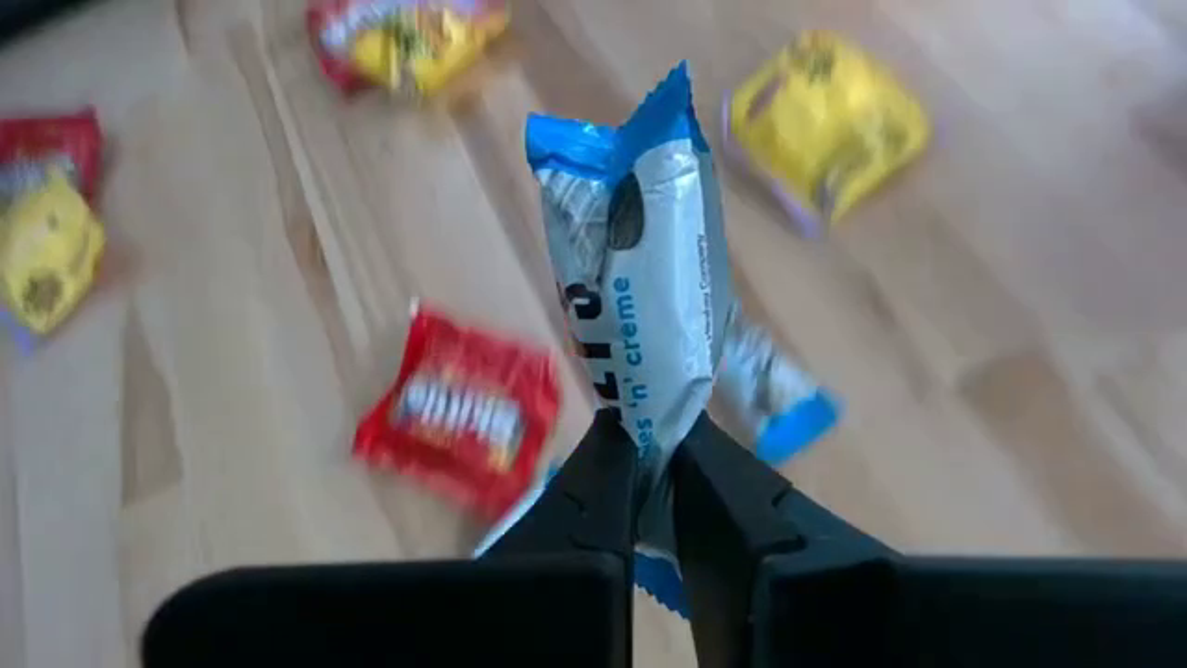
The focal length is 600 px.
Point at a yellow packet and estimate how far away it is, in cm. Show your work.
Pixel: (826, 123)
Edge pixels: (762, 176), (887, 70)
Apparent span = sqrt((887 - 762)^2 + (176 - 70)^2) = 164 px
True span: about 7.3 cm
Distance = focal length * true span / apparent span = 600 * 7.3 / 164 = 26.7 cm
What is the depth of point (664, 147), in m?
0.083
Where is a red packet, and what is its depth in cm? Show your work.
Pixel: (459, 423)
Edge pixels: (431, 485), (500, 339)
Apparent span = sqrt((500 - 431)^2 + (485 - 339)^2) = 161 px
True span: about 6.7 cm
Distance = focal length * true span / apparent span = 600 * 6.7 / 161 = 25.0 cm
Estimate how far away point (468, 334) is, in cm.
26.3
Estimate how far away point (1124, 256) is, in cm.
24.1
